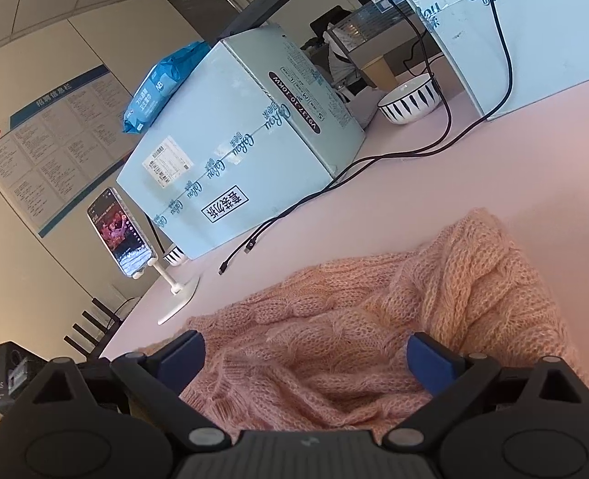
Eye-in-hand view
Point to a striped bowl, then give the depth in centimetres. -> x=406, y=103, 46 centimetres
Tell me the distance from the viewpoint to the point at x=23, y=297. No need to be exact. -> The point at x=23, y=297 sits about 135 centimetres away.
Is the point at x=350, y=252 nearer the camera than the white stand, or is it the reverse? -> the point at x=350, y=252
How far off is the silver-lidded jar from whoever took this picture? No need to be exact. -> I can't answer that: there isn't a silver-lidded jar in the photo.
